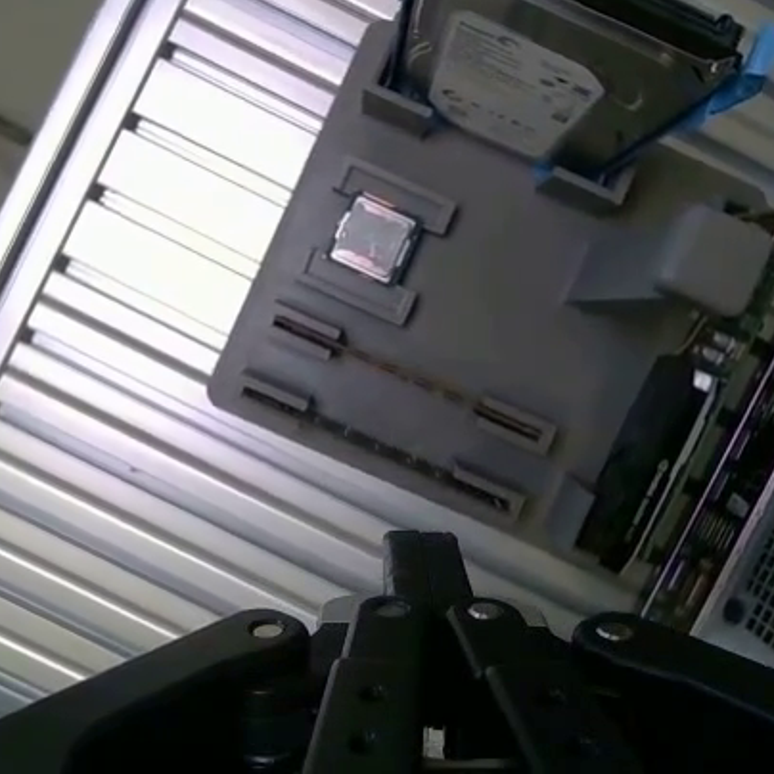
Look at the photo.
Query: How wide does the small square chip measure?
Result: Roughly 4 cm.
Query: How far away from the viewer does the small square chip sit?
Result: Maybe 36 cm.
